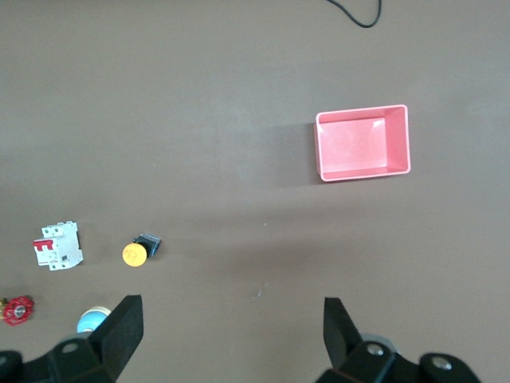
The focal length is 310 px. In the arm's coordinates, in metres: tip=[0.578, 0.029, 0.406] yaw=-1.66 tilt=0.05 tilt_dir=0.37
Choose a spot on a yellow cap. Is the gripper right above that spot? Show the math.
Yellow cap: at (135, 253)
Where the gripper would land: (254, 210)
Gap right in the image ~ -0.196 m
Gap up in the image ~ -0.060 m
Image right, in the arm's axes = (cos(yaw), sin(yaw)) = (cos(-1.66), sin(-1.66)) = (-0.089, -0.996)
Image up, in the arm's axes = (-sin(yaw), cos(yaw)) = (0.996, -0.089)
Move = gap right * image right + gap up * image up = -0.196 * (-0.089, -0.996) + (-0.060) * (0.996, -0.089) = (-0.042, 0.201) m
Target = tip + move = (0.578, 0.029) + (-0.042, 0.201) = (0.536, 0.230) m
Distance to move = sqrt((-0.042)**2 + 0.201**2) = 0.205 m
Lined up (within 0.02 m)? 0.205 >= 0.02, so no
